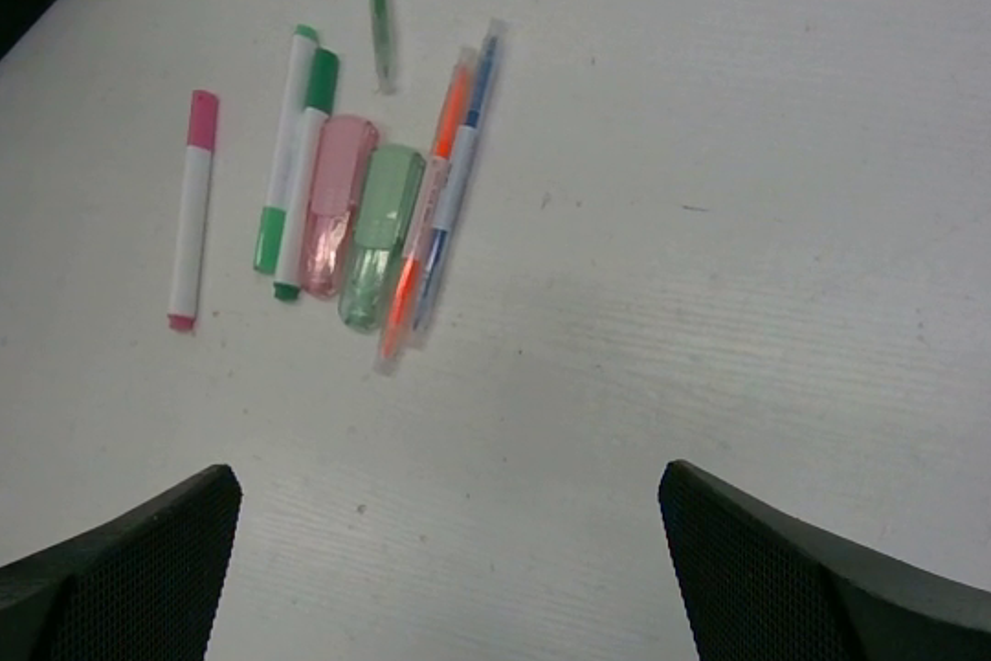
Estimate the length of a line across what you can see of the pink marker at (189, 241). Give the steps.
Actual span ≈ 12.2 cm
Opposite edges: (180, 331), (206, 92)
Span in pixels = √((206 − 180)² + (331 − 92)²) = 240 px
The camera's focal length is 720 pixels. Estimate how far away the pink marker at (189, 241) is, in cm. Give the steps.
Depth = focal length × actual span / span in pixels = 720 × 12.2 / 240 = 36.6 cm
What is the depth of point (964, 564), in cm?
26.0
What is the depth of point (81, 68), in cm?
39.5
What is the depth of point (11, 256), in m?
0.396
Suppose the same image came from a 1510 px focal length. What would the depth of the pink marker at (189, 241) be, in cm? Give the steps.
Depth = focal length × actual span / span in pixels = 1510 × 12.2 / 240 = 76.8 cm
